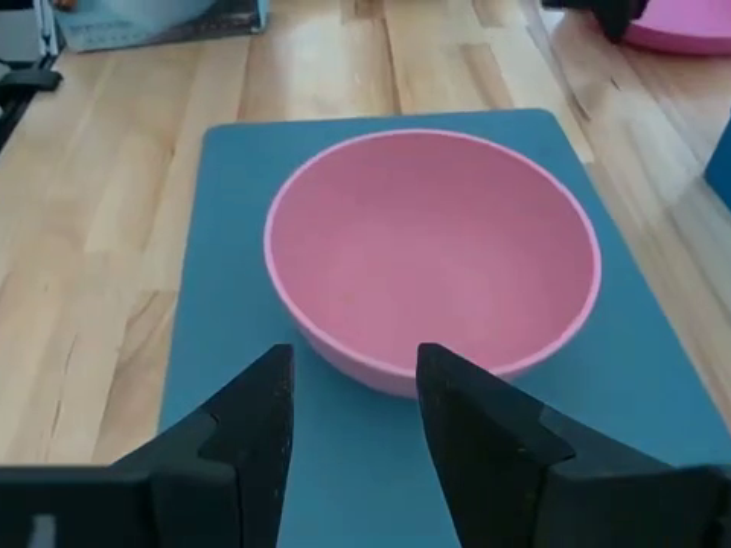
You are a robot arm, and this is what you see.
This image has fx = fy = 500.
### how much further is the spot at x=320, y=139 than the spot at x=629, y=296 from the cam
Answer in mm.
81

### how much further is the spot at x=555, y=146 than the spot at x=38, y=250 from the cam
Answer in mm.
73

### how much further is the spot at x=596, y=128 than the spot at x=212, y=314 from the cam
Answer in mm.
119

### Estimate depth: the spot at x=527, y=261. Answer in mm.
269

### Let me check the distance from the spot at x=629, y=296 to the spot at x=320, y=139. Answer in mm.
237

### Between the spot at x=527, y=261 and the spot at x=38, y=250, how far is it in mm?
307

